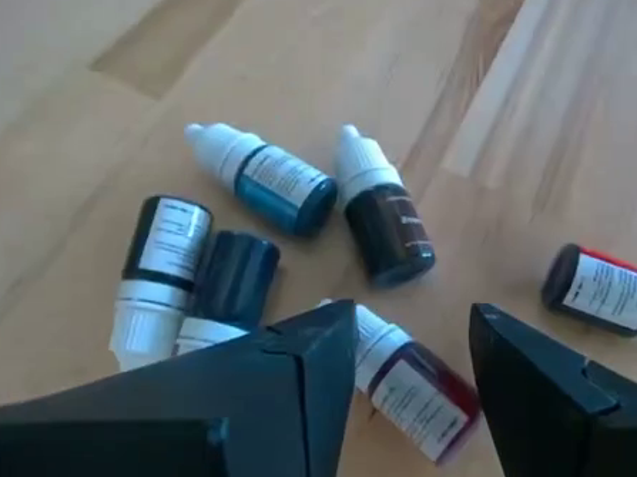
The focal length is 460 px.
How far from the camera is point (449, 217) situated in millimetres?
137

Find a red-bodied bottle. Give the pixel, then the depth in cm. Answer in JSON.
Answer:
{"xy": [401, 383], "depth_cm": 10.6}

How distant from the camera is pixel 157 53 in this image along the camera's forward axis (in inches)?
6.74

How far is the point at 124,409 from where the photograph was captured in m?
0.050

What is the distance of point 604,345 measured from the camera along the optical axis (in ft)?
0.388

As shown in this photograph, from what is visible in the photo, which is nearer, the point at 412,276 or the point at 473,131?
the point at 412,276

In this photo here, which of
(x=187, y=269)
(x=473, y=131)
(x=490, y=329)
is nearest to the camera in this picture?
(x=490, y=329)

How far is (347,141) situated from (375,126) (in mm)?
20

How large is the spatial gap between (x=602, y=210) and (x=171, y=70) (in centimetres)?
15.1

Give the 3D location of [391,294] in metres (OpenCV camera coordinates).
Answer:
(0.021, 0.016, 0.130)

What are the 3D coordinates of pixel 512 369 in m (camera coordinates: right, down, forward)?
(0.034, 0.023, 0.076)

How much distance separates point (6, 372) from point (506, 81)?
0.574ft

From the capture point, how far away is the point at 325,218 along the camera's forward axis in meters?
0.136

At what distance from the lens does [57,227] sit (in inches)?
5.84

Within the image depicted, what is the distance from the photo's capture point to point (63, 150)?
159mm

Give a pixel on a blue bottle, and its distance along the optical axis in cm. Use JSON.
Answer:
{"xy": [267, 177], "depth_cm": 12.9}

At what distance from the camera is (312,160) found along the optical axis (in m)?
0.149

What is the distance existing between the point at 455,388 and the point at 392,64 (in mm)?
111

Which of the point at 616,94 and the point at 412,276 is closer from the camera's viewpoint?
the point at 412,276
